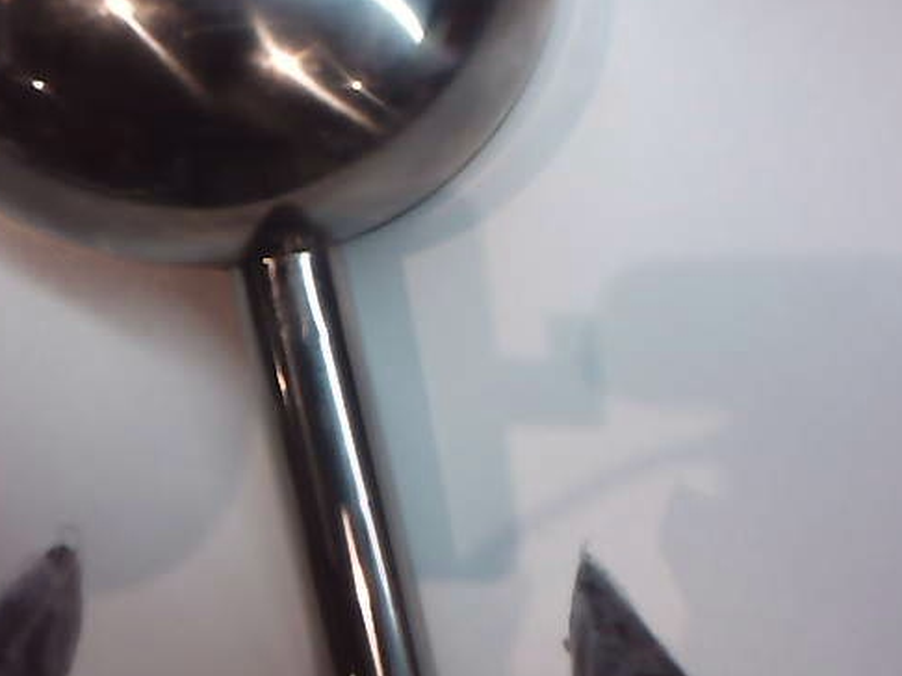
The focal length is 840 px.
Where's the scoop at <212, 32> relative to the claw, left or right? The answer is left.
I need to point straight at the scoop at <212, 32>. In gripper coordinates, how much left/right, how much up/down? Shift 1.8 centimeters to the left and 4.6 centimeters up.
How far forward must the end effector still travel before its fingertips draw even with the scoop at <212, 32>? Roughly 5.1 centimeters.
